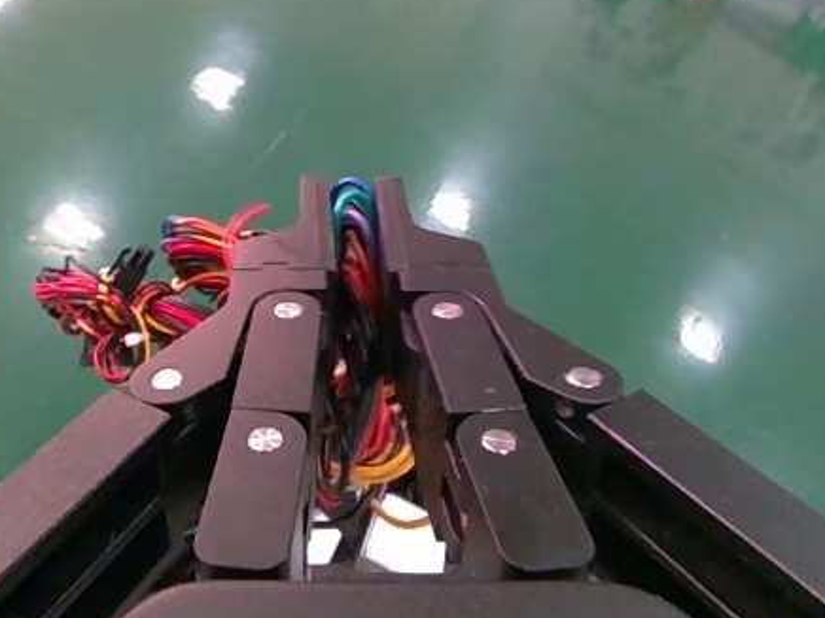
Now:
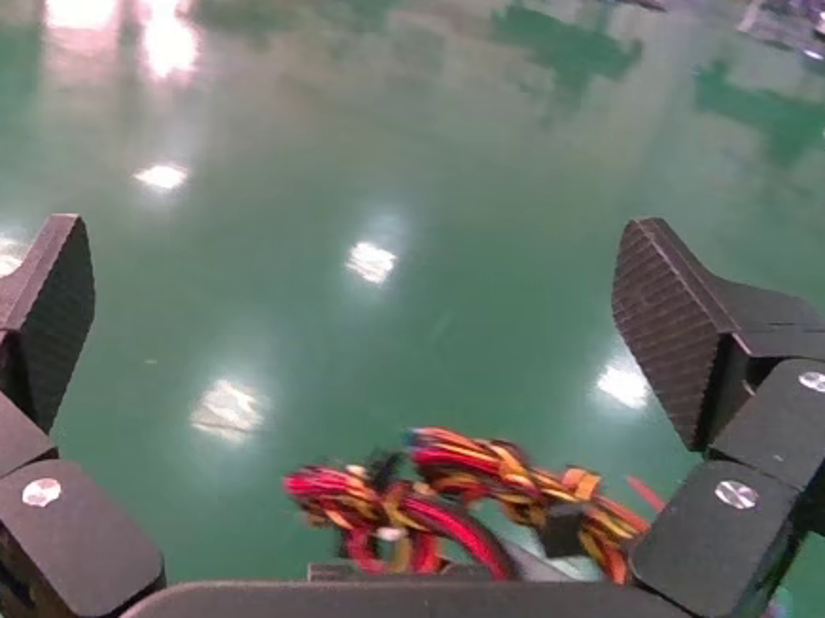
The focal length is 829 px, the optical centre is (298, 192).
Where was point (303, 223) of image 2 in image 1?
[138, 39]
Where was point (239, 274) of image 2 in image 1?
[66, 90]
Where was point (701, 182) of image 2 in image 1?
[535, 17]
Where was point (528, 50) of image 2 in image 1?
out of view
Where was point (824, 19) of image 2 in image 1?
out of view
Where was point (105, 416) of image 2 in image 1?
out of view
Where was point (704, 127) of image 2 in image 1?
out of view
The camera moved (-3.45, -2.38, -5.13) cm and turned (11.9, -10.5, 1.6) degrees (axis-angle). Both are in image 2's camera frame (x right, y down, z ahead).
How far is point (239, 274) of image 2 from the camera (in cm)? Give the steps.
Match in image 1: (66, 90)
Lens distortion: small
With the camera's turn undone = (66, 90) rotated by (-11.9, 10.5, -1.6) degrees = (224, 268)
Parallax in x = 224 − 239 = -15 px
Pixels from centre = 224 − 298 = -74 px
Depth = (focal length × move right − pixels from centre × move ahead) / parallax = (829 × (-3.45) − (-74) × (-5.13)) / (-15) = (-2860.05 − 379.62) / (-15) = -3239.67 / (-15) = 216.0 cm
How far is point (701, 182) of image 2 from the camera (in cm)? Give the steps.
Match in image 1: (535, 17)
Lens distortion: small
With the camera's turn undone = (535, 17) rotated by (-11.9, 10.5, -1.6) degrees = (700, 177)
Parallax in y = 177 − 182 = -5 px, too small to triangulate
Estimated depth ≈ 309.2 cm
